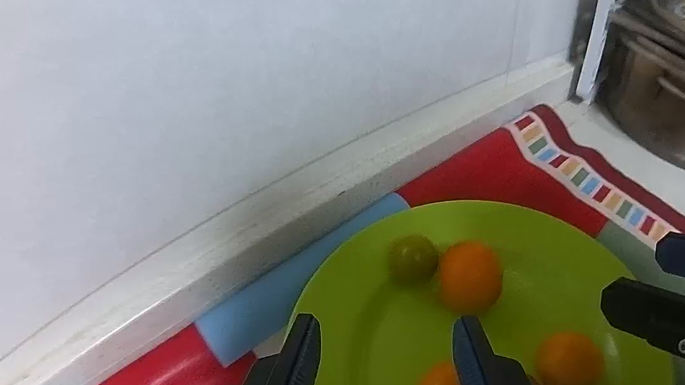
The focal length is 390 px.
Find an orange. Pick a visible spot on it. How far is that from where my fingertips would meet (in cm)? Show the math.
Where the fingertips would meet: pixel (385, 327), depth ~ 13.1 cm
Orange: pixel (470, 266), depth ~ 21.2 cm
Ahead = object depth - fingertip depth = 21.2 - 13.1 = 8.1 cm
Right of the fingertips ~ 4.7 cm
Down from the fingertips ~ -1.2 cm
Straight-line distance = sqrt(ahead**2 + right**2 + down**2) = sqrt(8.1**2 + 4.7**2 + (-1.2)**2) = 9.4 cm
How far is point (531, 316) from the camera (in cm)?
21.8
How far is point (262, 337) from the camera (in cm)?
20.8
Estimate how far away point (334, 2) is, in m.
0.17
